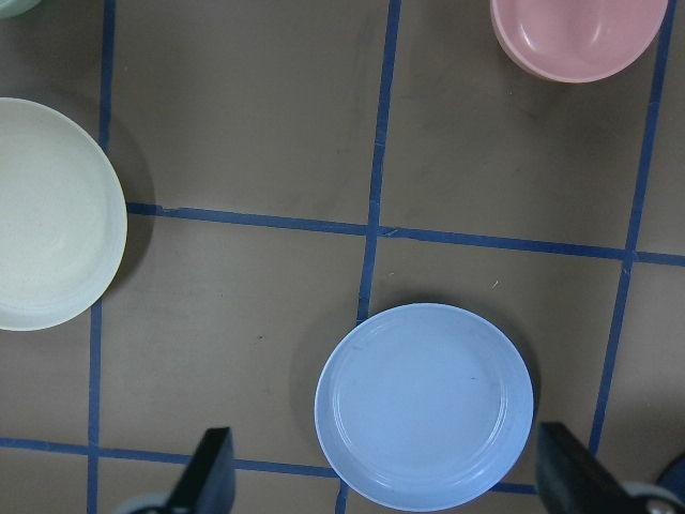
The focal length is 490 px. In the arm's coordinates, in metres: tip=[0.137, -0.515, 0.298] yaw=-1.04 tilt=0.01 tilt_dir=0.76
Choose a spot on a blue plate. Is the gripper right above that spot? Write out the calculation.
Blue plate: at (424, 401)
Going straight down, the gripper lands at: (360, 293)
Error right in the picture ≈ 0.061 m
Error up in the picture ≈ -0.105 m
Picture right, in the arm's axes = (cos(yaw), sin(yaw)) = (cos(-1.04), sin(-1.04)) = (0.506, -0.862)
Picture up, in the arm's axes = (-sin(yaw), cos(yaw)) = (0.862, 0.506)
Move = error right × picture right + error up × picture up = 0.061 × (0.506, -0.862) + (-0.105) × (0.862, 0.506) = (-0.060, -0.106) m
Target = tip + move = (0.137, -0.515) + (-0.060, -0.106) = (0.077, -0.621) m
Distance to move = √((-0.060)² + (-0.106)²) = 0.122 m
Lined up (within 0.02 m)? 0.122 ≥ 0.02, so no
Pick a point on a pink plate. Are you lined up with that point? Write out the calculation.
Pink plate: at (562, 40)
Going straight down, the gripper lands at: (360, 293)
Error right in the picture ≈ 0.178 m
Error up in the picture ≈ 0.222 m
Picture right, in the arm's axes = (cos(yaw), sin(yaw)) = (cos(-1.04), sin(-1.04)) = (0.506, -0.862)
Picture up, in the arm's axes = (-sin(yaw), cos(yaw)) = (0.862, 0.506)
Move = error right × picture right + error up × picture up = 0.178 × (0.506, -0.862) + 0.222 × (0.862, 0.506) = (0.281, -0.041) m
Target = tip + move = (0.137, -0.515) + (0.281, -0.041) = (0.418, -0.556) m
Distance to move = √(0.281² + (-0.041)²) = 0.284 m
Lined up (within 0.02 m)? 0.284 ≥ 0.02, so no
